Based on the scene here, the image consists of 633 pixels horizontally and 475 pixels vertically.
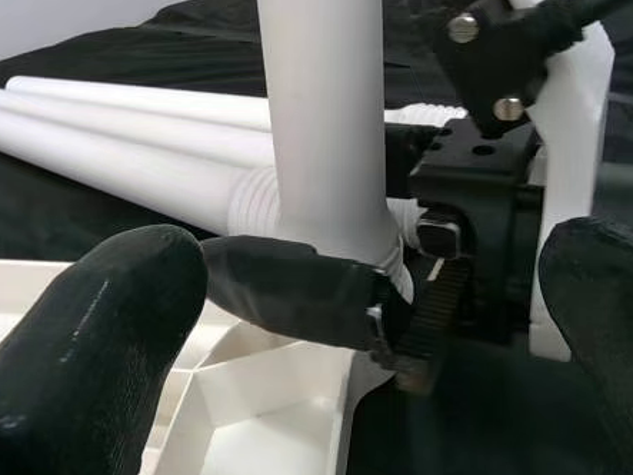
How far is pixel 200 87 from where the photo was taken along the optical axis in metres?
0.461

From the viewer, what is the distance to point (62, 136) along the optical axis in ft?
1.184

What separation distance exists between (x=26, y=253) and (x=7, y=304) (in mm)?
68

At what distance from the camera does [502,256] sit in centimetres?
14.9

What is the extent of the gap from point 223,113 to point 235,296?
0.231 meters

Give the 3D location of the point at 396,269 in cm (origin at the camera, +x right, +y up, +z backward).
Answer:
(2.8, -1.1, -19.7)

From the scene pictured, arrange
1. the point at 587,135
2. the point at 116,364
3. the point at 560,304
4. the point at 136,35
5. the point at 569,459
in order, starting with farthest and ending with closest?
the point at 136,35
the point at 569,459
the point at 587,135
the point at 560,304
the point at 116,364

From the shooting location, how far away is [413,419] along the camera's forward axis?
0.645 ft

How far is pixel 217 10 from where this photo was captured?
0.627 meters

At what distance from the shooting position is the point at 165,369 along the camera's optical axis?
8.3cm

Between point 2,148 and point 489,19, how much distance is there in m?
0.372

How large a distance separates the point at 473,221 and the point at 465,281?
18 millimetres

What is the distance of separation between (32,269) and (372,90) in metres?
0.162

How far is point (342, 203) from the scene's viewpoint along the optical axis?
0.583 feet

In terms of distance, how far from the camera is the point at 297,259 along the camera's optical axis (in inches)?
5.67

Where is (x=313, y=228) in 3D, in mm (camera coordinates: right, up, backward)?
(-1, 3, -184)

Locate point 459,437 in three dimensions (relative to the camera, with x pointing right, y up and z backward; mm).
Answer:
(47, -65, -189)

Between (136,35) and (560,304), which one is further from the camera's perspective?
(136,35)

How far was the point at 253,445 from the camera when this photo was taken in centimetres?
18.7

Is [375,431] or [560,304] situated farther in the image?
[375,431]

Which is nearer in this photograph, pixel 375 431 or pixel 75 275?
pixel 75 275

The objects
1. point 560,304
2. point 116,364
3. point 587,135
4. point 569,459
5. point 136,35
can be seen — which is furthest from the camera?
point 136,35

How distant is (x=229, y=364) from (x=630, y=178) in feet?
0.416
